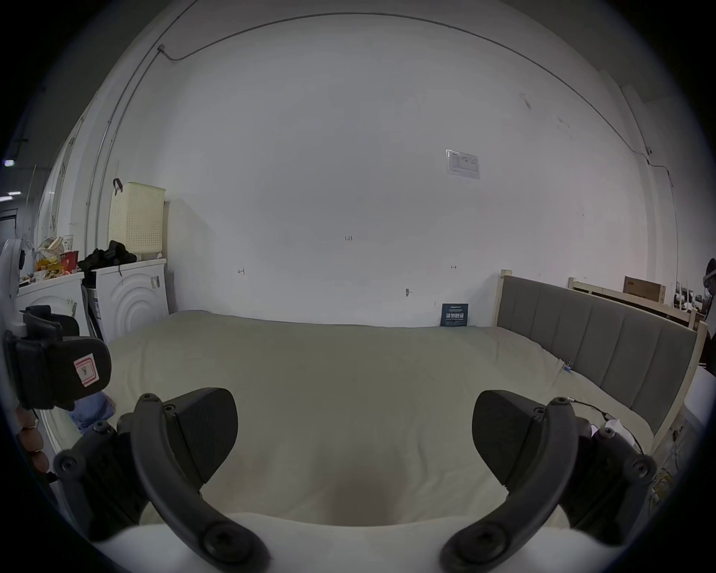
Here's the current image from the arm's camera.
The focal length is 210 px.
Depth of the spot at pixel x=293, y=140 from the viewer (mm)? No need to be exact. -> 1026
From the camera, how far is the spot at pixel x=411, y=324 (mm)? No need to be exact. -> 1190
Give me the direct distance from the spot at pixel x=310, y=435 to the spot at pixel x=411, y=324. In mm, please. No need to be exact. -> 918
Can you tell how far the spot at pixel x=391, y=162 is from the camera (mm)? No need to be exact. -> 1048
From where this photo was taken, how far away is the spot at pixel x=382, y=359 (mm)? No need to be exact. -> 742
